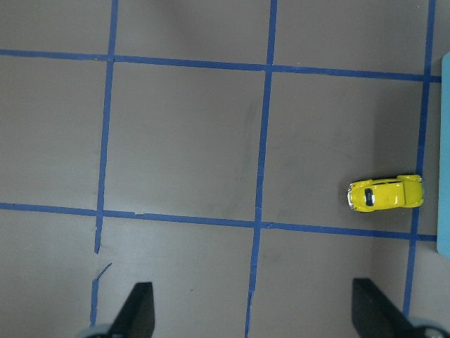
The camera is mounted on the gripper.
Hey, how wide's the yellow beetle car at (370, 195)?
~4 cm

